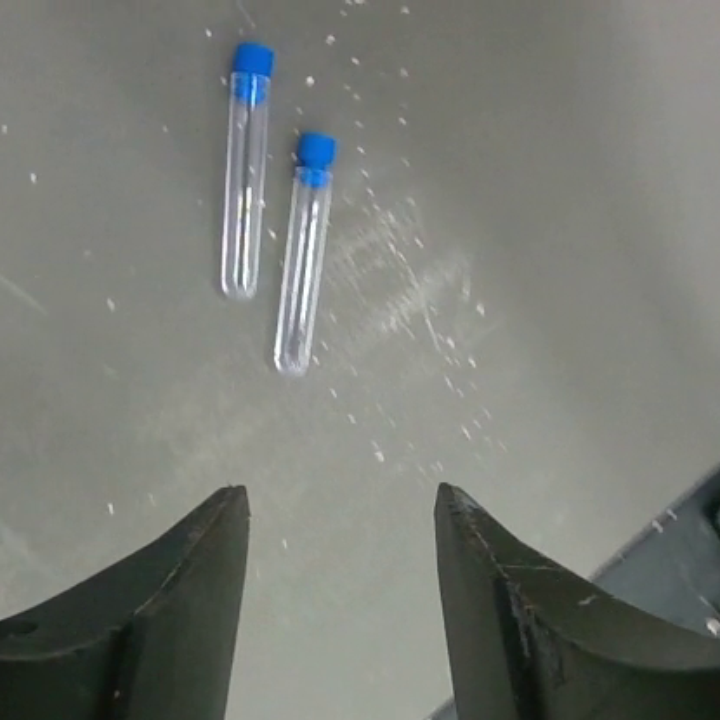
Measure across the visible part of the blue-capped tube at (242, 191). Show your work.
True size ≈ 8.6 cm
Edge pixels: (235, 297), (253, 43)
Apparent size = √((253 − 235)² + (297 − 43)²) = 255 px
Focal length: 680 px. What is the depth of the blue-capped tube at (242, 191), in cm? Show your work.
Depth = focal length × true size / apparent size = 680 × 8.6 / 255 = 22.9 cm
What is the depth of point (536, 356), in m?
0.304
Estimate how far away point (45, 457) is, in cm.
25.1
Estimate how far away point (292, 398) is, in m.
0.274
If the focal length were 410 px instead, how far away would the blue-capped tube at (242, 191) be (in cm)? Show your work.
Depth = focal length × true size / apparent size = 410 × 8.6 / 255 = 13.8 cm
